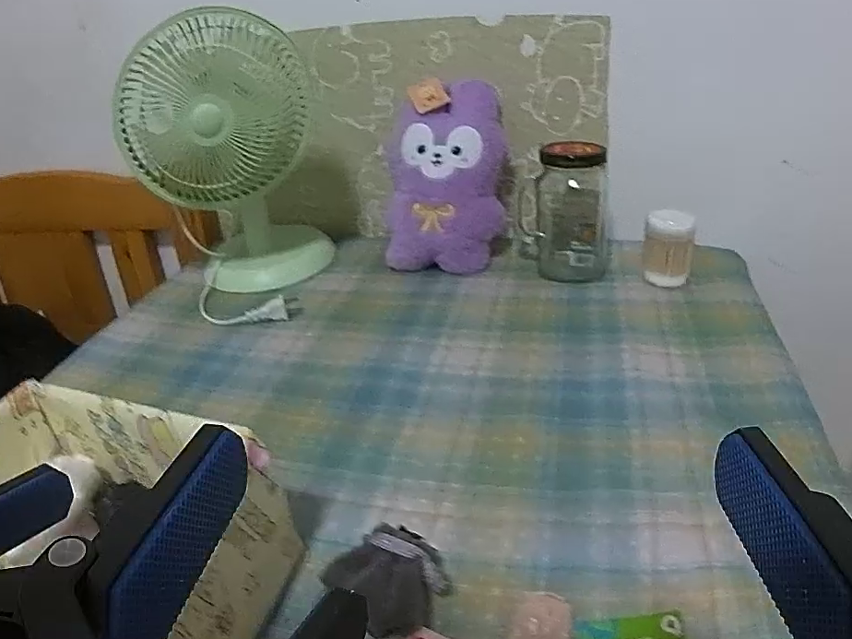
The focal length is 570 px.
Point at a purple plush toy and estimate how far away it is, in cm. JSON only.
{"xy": [445, 157], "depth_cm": 61.2}
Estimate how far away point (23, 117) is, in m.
0.77
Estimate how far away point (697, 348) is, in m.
0.48
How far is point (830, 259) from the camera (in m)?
0.66
